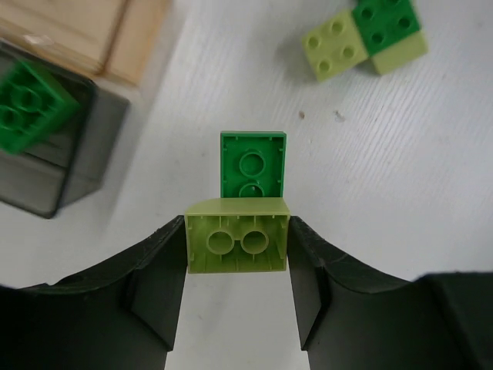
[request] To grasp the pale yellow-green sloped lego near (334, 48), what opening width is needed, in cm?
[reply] 3.2 cm
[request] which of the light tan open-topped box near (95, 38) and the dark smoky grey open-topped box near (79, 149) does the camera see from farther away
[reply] the light tan open-topped box
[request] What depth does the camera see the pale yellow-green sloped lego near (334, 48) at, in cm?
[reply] 18.3 cm
